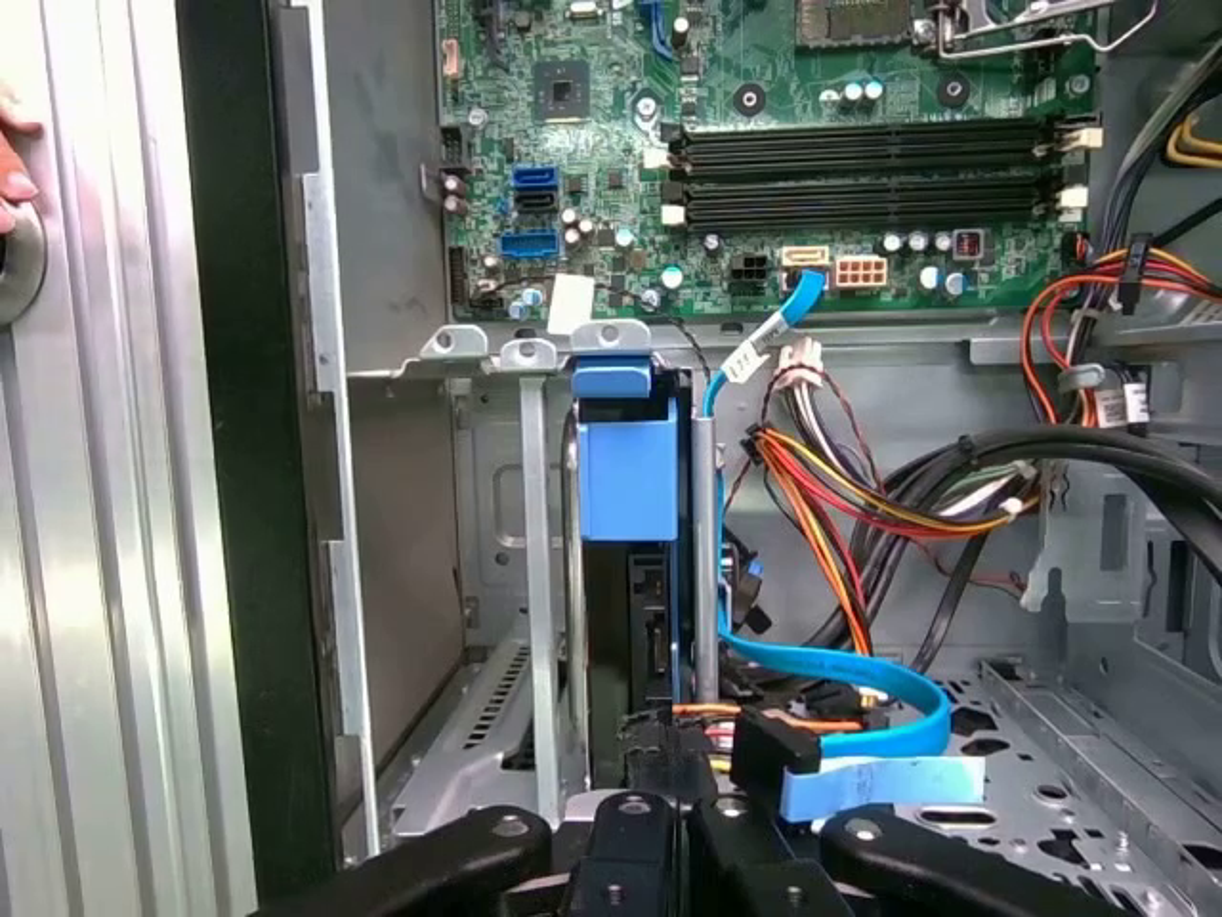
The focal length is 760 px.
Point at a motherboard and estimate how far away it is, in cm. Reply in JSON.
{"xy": [684, 153], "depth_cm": 28.2}
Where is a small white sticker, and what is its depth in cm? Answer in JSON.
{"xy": [569, 310], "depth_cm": 24.7}
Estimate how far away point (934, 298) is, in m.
0.289
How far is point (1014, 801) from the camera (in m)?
0.224
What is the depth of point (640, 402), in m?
0.166
